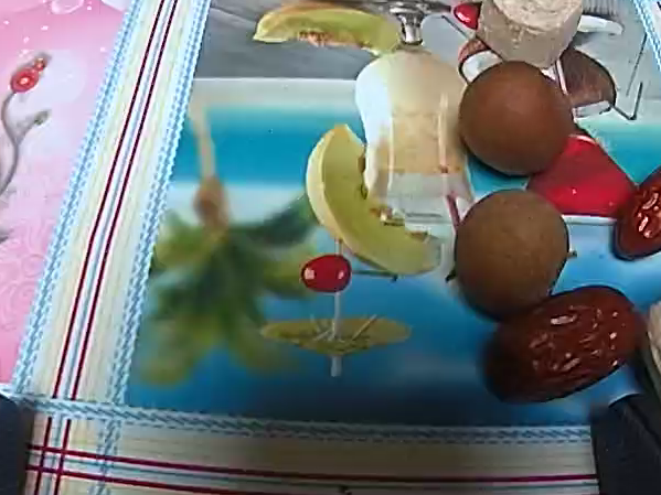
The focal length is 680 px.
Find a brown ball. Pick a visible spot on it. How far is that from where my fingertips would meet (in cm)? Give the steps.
Where the fingertips would meet: at (307, 389), depth ≈ 13.1 cm
Brown ball: at (515, 119), depth ≈ 12.4 cm
Forward = object depth − fingertip depth = 12.4 − 13.1 = -0.7 cm
Right of the fingertips ≈ 4.0 cm
Down from the fingertips ≈ -5.2 cm
Distance = √(forward² + right² + down²) = √((-0.7)² + 4.0² + (-5.2)²) = 6.6 cm
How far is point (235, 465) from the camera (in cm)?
10.5
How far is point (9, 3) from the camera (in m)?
0.17
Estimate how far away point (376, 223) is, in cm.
13.3
